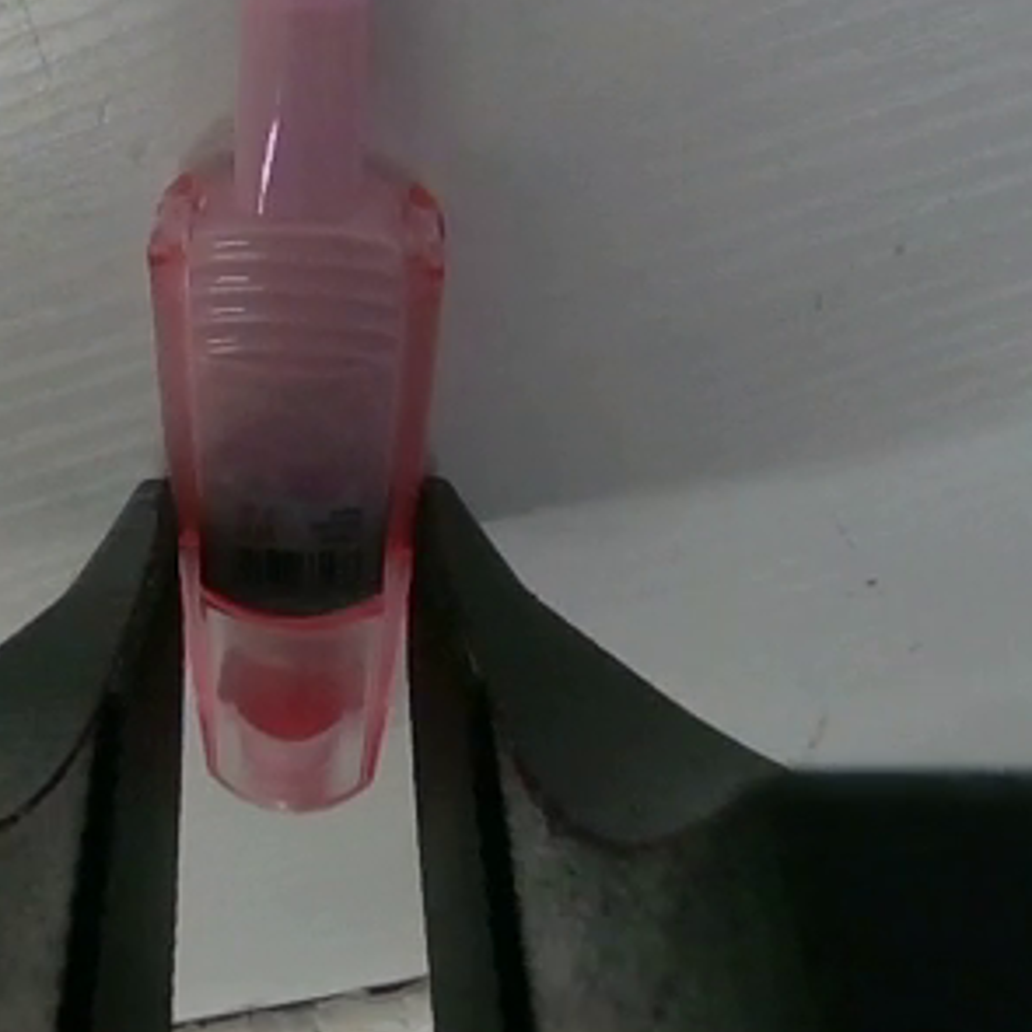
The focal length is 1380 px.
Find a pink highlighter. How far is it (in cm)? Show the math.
Location: (295, 250)
Edges: (155, 318), (435, 318)
Span in the image = 435 - 155 = 280 px
Actual span ≈ 2.6 cm
Depth = focal length × actual span / span in the image = 1380 × 2.6 / 280 = 12.8 cm
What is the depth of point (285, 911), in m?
0.198
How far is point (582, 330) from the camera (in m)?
0.135
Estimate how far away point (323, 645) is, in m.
0.141
